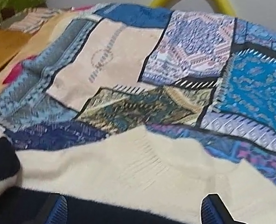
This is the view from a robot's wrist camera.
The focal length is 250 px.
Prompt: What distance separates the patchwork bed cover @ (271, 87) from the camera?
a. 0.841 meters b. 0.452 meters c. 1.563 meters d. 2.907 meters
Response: b

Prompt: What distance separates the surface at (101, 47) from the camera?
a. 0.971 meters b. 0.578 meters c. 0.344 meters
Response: b

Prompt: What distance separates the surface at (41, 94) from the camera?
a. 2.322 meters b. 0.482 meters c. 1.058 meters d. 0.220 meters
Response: b

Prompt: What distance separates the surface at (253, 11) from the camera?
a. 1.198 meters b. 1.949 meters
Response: a

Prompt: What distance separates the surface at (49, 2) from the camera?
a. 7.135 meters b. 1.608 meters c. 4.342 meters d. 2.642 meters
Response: b

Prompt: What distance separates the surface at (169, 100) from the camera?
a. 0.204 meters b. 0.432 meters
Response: b

